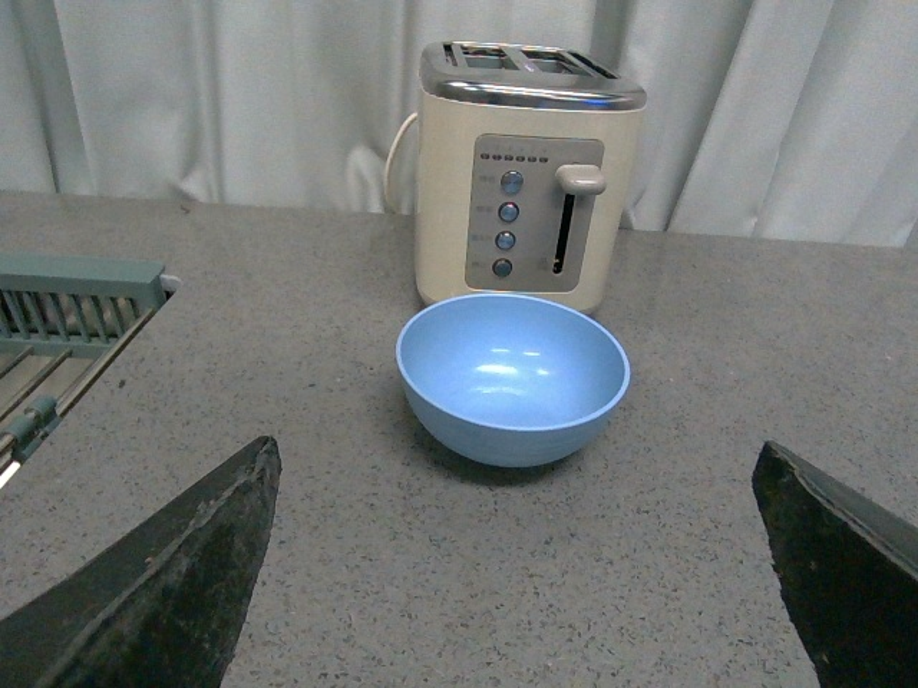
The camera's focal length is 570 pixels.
How far must I push the gripper forward so the fingertips line up with the toaster (m)? Roughly is fine.
approximately 0.32 m

The toaster sideways from the fingers: how far (m)? Roughly is fine.
0.04 m to the right

Is the blue bowl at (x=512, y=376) positioned less than 0.6 m from the arm's fingertips? Return a boolean.
true

